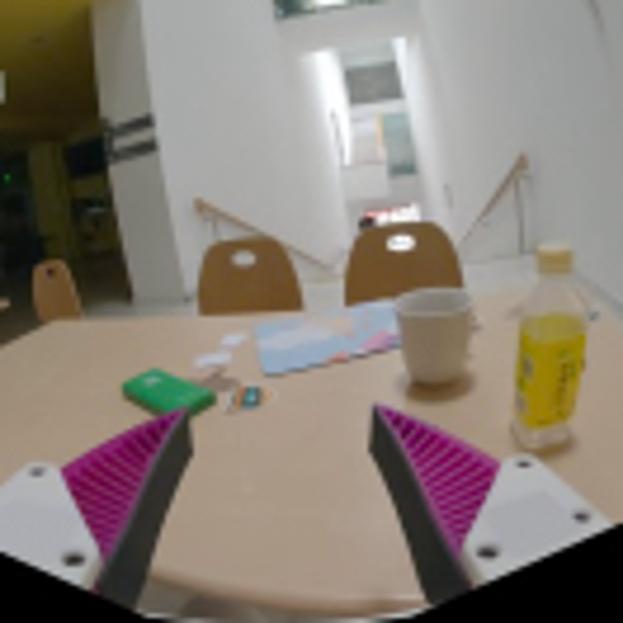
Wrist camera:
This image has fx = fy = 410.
Query: Distance of the point at (398, 403) from camera < 0.6 metres?
a) Yes
b) No
Result: a)
Query: please estimate depth for the point at (398, 540)
a) 0.26 metres
b) 0.46 metres
Result: a)
Query: I'm checking: the point at (564, 125) further than 2 metres from the camera?
a) No
b) Yes
Result: b)
